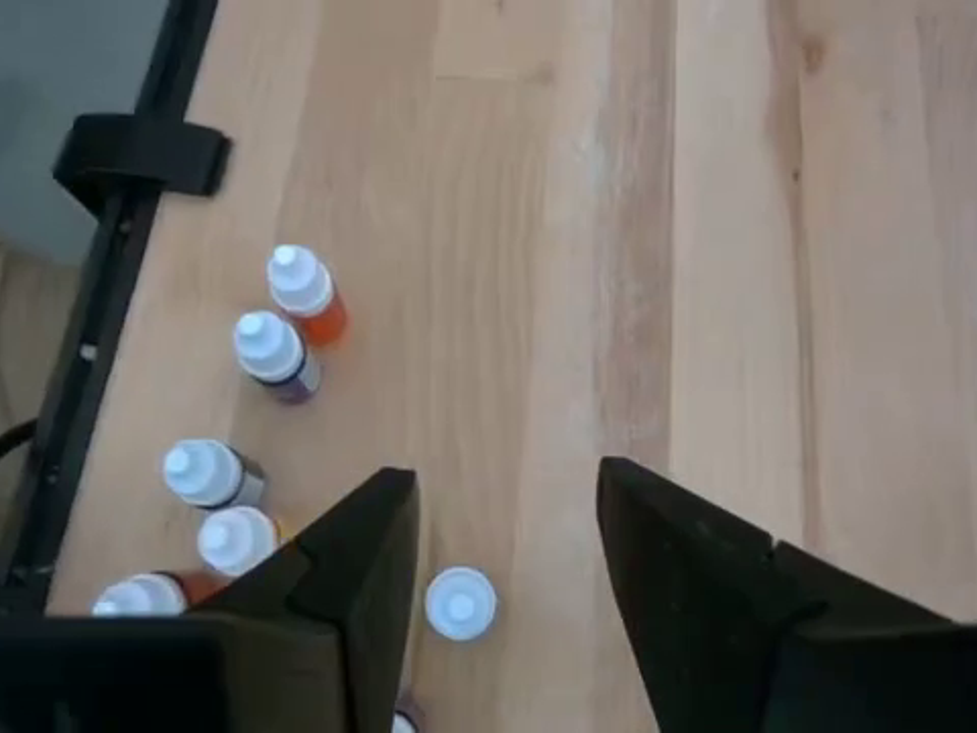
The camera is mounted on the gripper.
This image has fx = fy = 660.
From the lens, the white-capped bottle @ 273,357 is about 0.179m away.
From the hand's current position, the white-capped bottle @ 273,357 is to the left.
